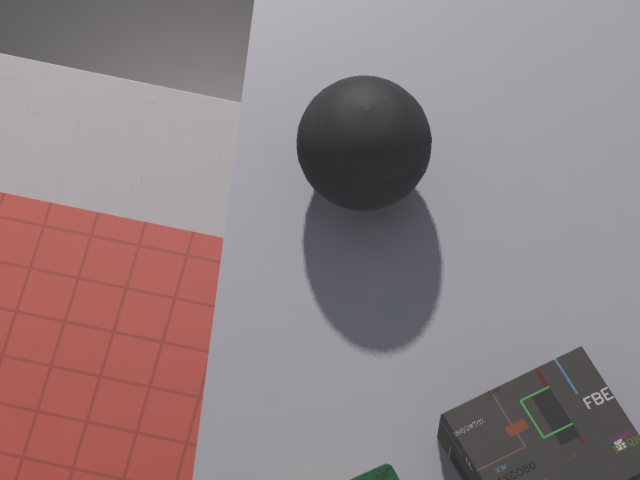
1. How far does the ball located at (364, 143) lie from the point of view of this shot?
1.057 m.
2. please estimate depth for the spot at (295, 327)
1.079 m.
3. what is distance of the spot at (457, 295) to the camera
1.089 m.
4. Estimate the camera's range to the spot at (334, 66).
1.152 m.
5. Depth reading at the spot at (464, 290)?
1.090 m.
